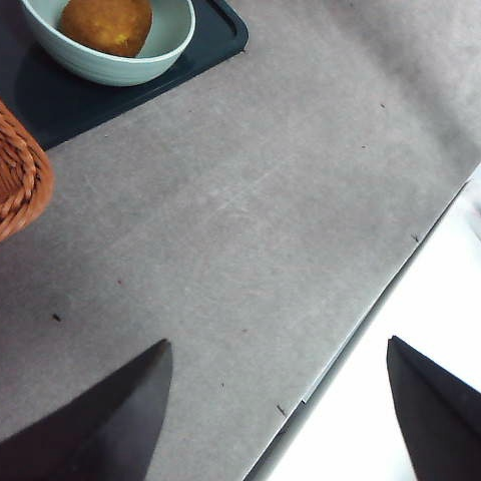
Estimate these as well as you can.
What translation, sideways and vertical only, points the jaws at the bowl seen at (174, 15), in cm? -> left by 8.5; up by 11.1
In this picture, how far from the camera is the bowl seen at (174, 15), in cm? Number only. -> 36.0
